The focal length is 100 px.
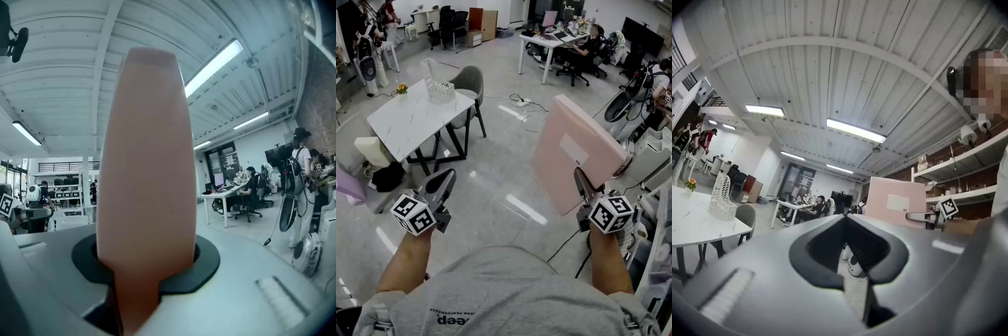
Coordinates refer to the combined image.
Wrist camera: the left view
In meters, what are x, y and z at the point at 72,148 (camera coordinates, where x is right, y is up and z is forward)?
(-3.658, 0.775, 2.927)

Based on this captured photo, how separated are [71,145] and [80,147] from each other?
13.82 inches

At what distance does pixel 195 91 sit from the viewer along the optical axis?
191.8 cm

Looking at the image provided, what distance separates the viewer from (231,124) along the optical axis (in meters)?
3.452

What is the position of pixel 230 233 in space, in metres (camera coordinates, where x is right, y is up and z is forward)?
(1.322, -1.312, 1.857)

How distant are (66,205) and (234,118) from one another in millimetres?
6871

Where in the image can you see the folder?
(144, 166)

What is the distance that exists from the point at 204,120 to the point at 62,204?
5.877 meters

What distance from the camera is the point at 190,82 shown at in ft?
4.114

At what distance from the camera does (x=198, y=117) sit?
9.670ft

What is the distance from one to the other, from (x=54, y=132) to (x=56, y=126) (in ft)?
1.117

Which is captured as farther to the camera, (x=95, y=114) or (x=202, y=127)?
(x=202, y=127)

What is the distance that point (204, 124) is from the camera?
3.408 meters

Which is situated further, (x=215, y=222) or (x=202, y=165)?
(x=202, y=165)

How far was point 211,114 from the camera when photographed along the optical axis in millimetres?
2879

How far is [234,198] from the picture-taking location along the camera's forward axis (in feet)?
8.847

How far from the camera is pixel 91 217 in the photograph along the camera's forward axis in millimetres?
3037

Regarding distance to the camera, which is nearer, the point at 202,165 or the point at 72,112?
the point at 72,112
